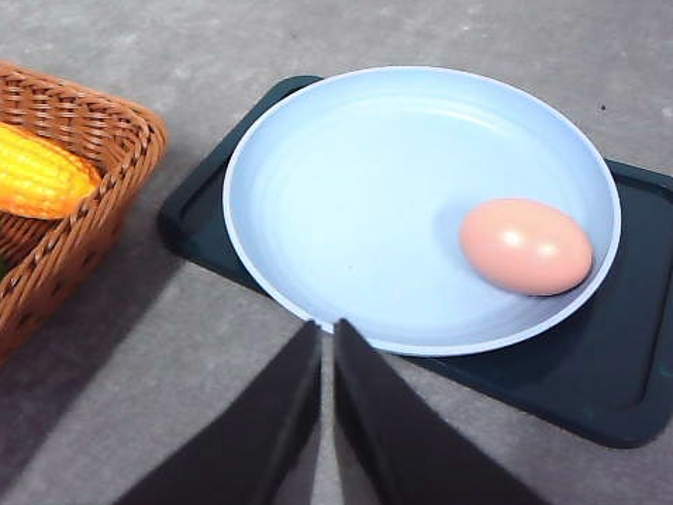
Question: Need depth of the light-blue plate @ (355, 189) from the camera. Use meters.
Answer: Somewhere near 0.356 meters.

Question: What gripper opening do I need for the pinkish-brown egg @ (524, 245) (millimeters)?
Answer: 57 millimeters or so.

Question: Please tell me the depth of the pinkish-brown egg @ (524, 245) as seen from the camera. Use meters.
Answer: I'd say 0.282 meters.

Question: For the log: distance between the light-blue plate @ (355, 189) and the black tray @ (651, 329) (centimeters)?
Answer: 16.0 centimeters

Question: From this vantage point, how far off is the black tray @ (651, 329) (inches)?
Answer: About 11.5 inches from the camera.

